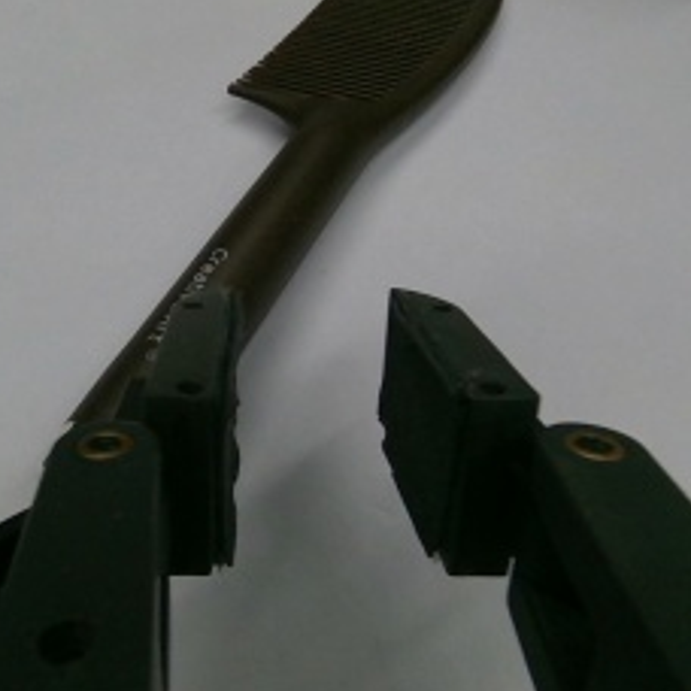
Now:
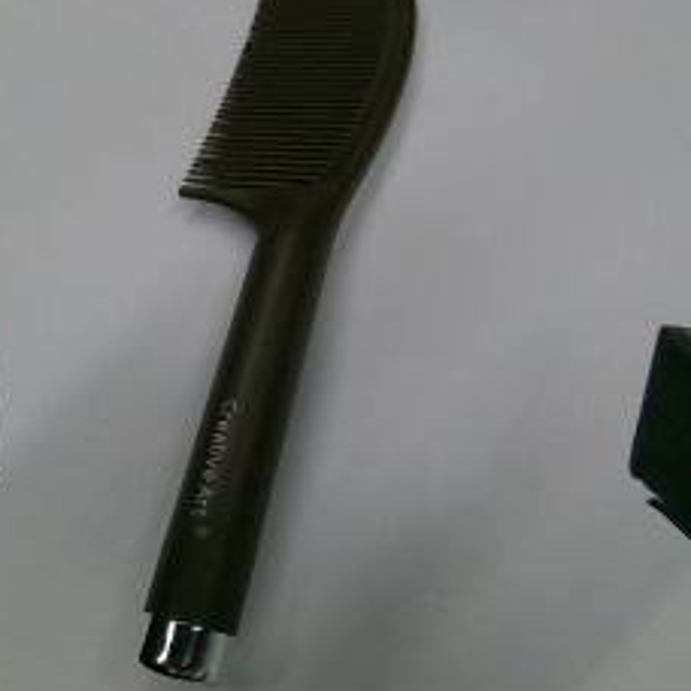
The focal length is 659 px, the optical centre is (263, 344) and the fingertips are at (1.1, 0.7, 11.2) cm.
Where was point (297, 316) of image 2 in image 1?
[315, 202]
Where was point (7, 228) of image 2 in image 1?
[49, 87]
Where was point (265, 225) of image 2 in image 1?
[303, 127]
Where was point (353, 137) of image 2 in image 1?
[418, 74]
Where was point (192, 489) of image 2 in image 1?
[158, 317]
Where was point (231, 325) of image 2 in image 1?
[246, 196]
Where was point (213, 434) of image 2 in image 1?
[196, 274]
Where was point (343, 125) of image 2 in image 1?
[412, 63]
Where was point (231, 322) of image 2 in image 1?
[246, 194]
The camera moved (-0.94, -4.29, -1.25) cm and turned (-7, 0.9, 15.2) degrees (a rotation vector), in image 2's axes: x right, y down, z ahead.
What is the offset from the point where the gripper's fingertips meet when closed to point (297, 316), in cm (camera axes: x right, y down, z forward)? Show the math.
Same point in image 1: (315, 202)
Lens distortion: small
With the camera's turn undone = (315, 202) rotated by (7, -0.9, -15.2) degrees = (255, 108)
Disparity in y = 108 - 316 = -208 px
Pixels from centre = 108 - 344 = -236 px
Depth = (focal length * move down - pixels from centre * move ahead) / disparity = (659 * (-4.29) - (-236) * (-1.25)) / (-208) = (-2827.11 - 295) / (-208) = -3122.11 / (-208) = 15.0 cm
Right of the camera = (x - centre x) * depth / focal length = (297 - 263) * 15.0 / 659 = 0.8 cm
Down from the camera = (y - centre y) * depth / focal length = (316 - 344) * 15.0 / 659 = -0.6 cm
Offset = (right, down, depth) - fingertips = (0.8, -0.6, 15.0) - (1.1, 0.7, 11.2) = (-0.3, -1.3, 3.8) cm
Between the fingers? no
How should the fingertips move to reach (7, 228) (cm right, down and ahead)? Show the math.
Same point in image 1: (49, 87)
Lens distortion: small
With the camera's turn undone = (49, 87) rotated by (7, -0.9, -15.2) degrees = (-48, 60)
Disparity in y = 60 - 228 = -168 px
Pixels from centre = 60 - 344 = -284 px
Depth = (focal length * move down - pixels from centre * move ahead) / disparity = (659 * (-4.29) - (-284) * (-1.25)) / (-168) = (-2827.11 - 355) / (-168) = -3182.11 / (-168) = 18.9 cm
Right of the camera = (x - centre x) * depth / focal length = (7 - 263) * 18.9 / 659 = -7.3 cm
Down from the camera = (y - centre y) * depth / focal length = (228 - 344) * 18.9 / 659 = -3.3 cm
Offset = (right, down, depth) - fingertips = (-7.3, -3.3, 18.9) - (1.1, 0.7, 11.2) = (-8.4, -4.0, 7.7) cm
Between the fingers? no
